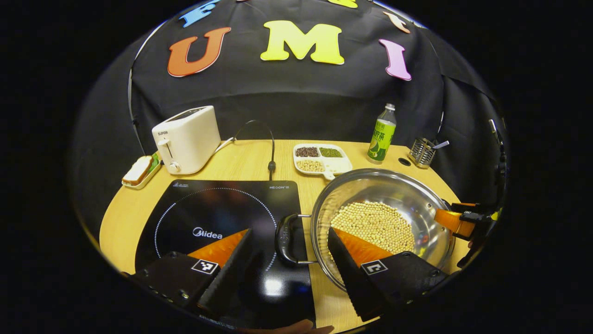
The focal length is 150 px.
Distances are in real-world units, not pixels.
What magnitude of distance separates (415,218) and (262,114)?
619mm

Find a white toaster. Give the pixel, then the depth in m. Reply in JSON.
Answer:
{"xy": [186, 139], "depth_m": 0.280}

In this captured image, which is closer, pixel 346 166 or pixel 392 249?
pixel 392 249

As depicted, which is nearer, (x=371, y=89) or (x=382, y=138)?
(x=382, y=138)

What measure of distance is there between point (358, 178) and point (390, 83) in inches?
23.80

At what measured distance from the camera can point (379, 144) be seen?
37.2cm

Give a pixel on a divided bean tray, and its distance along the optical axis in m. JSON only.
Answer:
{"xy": [321, 157], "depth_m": 0.390}

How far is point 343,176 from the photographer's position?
234mm

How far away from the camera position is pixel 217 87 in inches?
17.98

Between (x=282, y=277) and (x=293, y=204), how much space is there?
129mm

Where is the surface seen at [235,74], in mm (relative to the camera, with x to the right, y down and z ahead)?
(-234, -424, 439)

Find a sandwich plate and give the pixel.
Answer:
[139, 170]

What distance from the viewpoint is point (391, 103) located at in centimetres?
51.5

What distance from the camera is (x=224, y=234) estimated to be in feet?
0.546

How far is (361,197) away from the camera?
0.845 feet

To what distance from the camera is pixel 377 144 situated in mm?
377

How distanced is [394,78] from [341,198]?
691 millimetres

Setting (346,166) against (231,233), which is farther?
(346,166)

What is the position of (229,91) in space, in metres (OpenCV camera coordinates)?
(-0.264, -0.356, 0.476)

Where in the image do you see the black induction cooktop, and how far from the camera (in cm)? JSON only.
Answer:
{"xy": [218, 208], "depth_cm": 20.5}

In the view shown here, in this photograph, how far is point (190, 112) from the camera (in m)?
0.362

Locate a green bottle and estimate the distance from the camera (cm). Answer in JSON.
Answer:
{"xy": [382, 134], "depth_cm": 35.2}

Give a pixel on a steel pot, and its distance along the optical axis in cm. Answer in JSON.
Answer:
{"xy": [384, 188], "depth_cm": 25.6}
